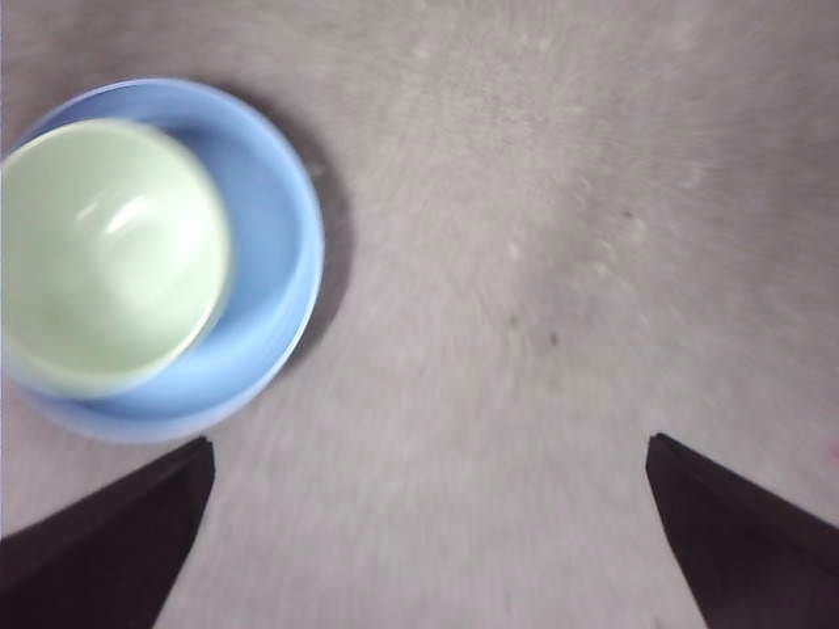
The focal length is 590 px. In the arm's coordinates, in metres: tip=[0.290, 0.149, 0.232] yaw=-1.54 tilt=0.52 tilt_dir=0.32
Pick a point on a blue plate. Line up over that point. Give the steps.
Blue plate: pixel (257, 171)
Spot straight below the gripper: (488, 413)
Offset right in the picture ≈ -0.134 m
Offset up in the picture ≈ 0.138 m
Picture right, in the arm's axes = (cos(yaw), sin(yaw)) = (cos(-1.54), sin(-1.54)) = (0.031, -1.000)
Picture up, in the arm's axes = (-sin(yaw), cos(yaw)) = (1.000, 0.031)
Move = offset right × picture right + offset up × picture up = -0.134 × (0.031, -1.000) + 0.138 × (1.000, 0.031) = (0.134, 0.138) m
Goal = tip + move = (0.290, 0.149) + (0.134, 0.138) = (0.424, 0.287) m
Length of the move = √(0.134² + 0.138²) = 0.192 m
Lined up to begin with (within 0.02 m)? 0.192 ≥ 0.02, so no
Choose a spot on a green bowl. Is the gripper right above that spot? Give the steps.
Green bowl: pixel (118, 236)
Spot straight below the gripper: (488, 413)
Offset right in the picture ≈ -0.213 m
Offset up in the picture ≈ 0.099 m
Picture right, in the arm's axes = (cos(yaw), sin(yaw)) = (cos(-1.54), sin(-1.54)) = (0.031, -1.000)
Picture up, in the arm's axes = (-sin(yaw), cos(yaw)) = (1.000, 0.031)
Move = offset right × picture right + offset up × picture up = -0.213 × (0.031, -1.000) + 0.099 × (1.000, 0.031) = (0.092, 0.216) m
Goal = tip + move = (0.290, 0.149) + (0.092, 0.216) = (0.382, 0.365) m
Length of the move = √(0.092² + 0.216²) = 0.235 m
Lined up (within 0.02 m)? 0.235 ≥ 0.02, so no
